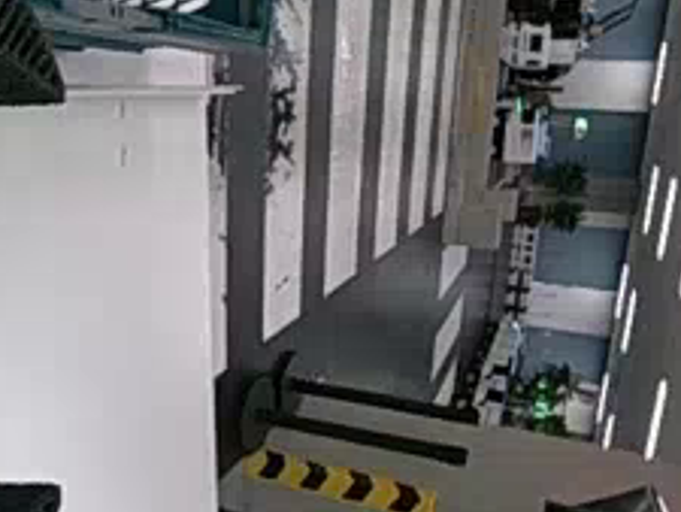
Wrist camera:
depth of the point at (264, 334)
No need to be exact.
I'd say 276 centimeters.
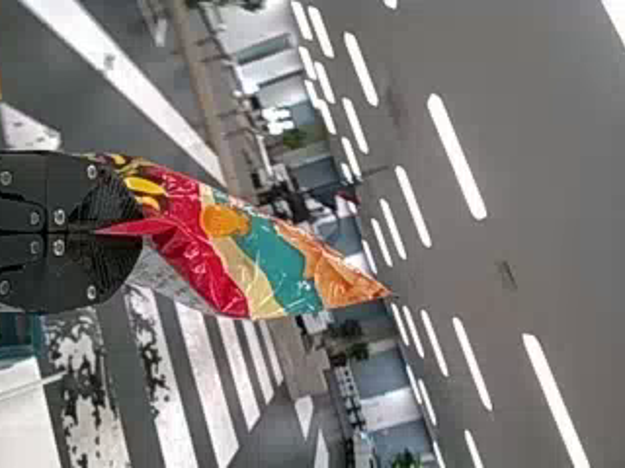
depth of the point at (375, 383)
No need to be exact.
I'd say 1410 centimeters.
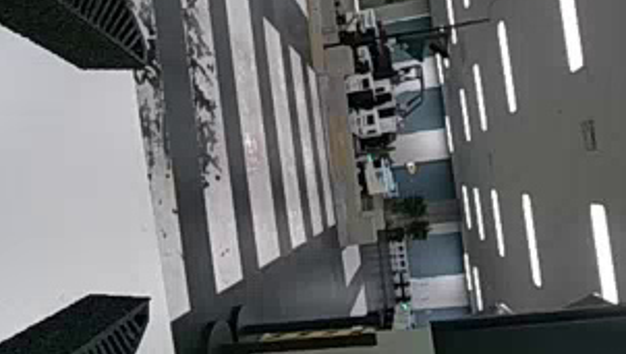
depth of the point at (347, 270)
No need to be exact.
I'd say 705 centimeters.
